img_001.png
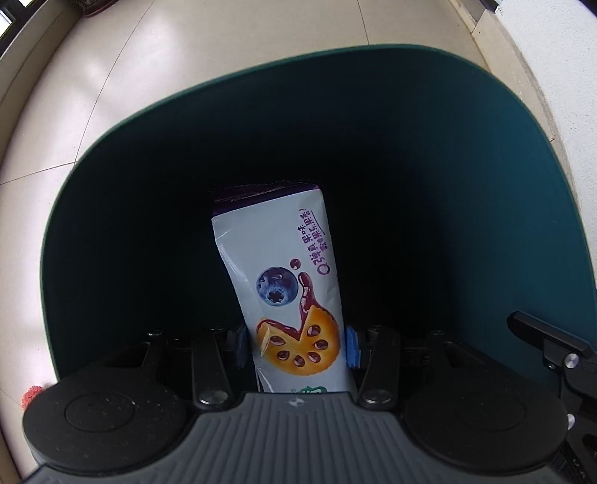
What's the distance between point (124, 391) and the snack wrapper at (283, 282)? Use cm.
7.6 cm.
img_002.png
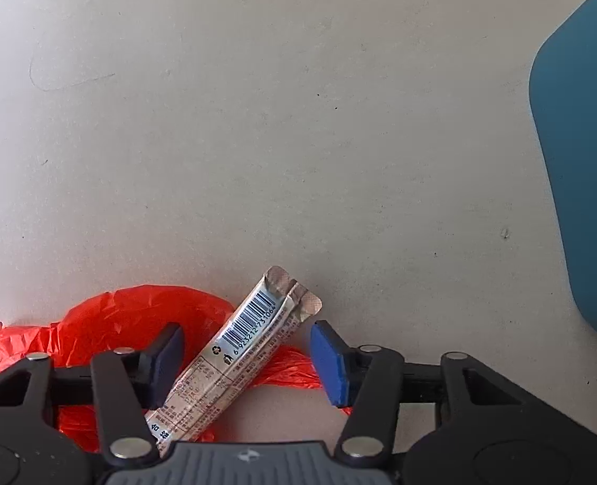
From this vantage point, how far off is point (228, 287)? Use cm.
19.2 cm.
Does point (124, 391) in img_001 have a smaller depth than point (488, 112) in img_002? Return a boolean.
True
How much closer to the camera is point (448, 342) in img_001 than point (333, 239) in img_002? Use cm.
11.1 cm.
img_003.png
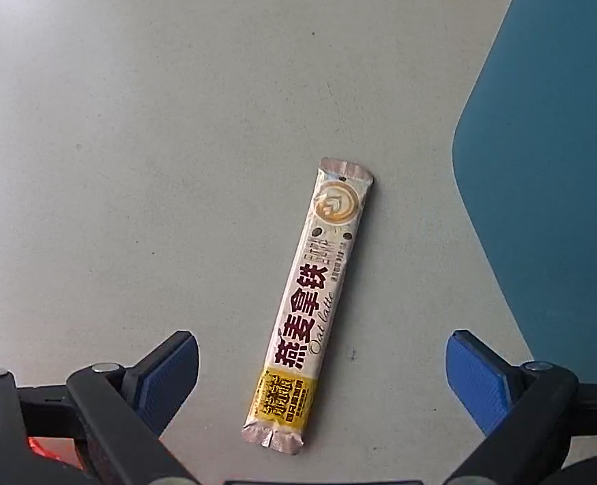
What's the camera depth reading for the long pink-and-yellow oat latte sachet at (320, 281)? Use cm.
25.5 cm.
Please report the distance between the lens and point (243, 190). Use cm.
27.9 cm.
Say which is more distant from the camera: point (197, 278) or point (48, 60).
Point (48, 60).
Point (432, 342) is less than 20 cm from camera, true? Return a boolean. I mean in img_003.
False
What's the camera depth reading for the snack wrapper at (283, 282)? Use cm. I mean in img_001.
11.6 cm.
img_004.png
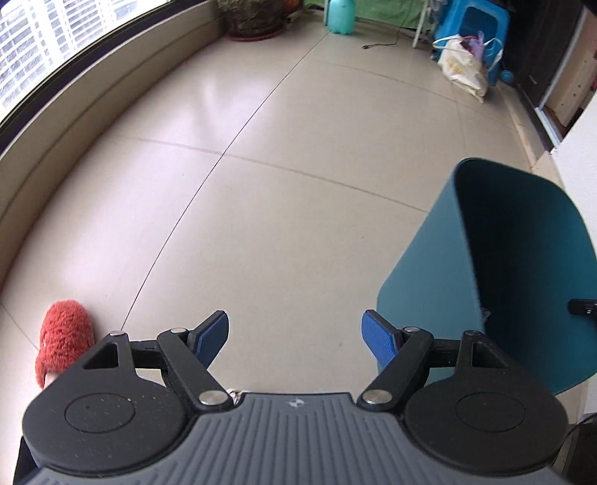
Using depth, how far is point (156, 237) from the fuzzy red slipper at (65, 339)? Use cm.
26.4 cm.
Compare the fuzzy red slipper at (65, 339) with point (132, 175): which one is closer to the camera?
The fuzzy red slipper at (65, 339).
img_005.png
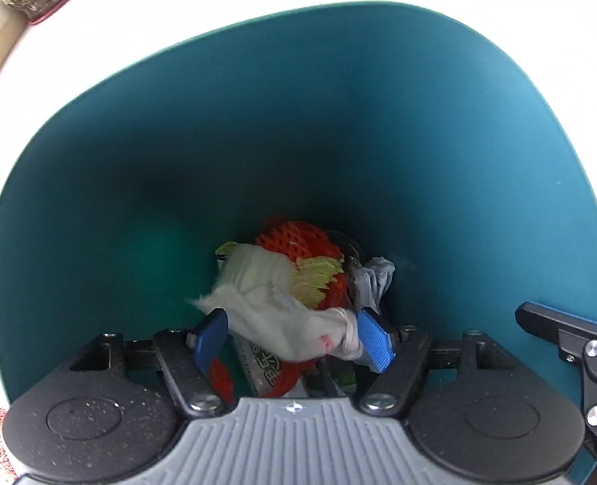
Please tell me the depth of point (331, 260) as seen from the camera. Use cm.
28.5 cm.
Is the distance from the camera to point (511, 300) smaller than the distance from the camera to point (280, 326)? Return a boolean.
True
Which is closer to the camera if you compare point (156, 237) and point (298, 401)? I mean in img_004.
Point (298, 401).
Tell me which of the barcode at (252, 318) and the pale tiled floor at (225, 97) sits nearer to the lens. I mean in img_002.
The barcode.
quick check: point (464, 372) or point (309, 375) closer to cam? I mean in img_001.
Point (464, 372).
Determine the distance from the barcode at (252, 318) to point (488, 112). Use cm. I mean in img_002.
18.4 cm.
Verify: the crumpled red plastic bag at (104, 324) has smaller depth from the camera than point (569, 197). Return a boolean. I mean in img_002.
True
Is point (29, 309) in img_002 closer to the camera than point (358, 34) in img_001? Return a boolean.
True
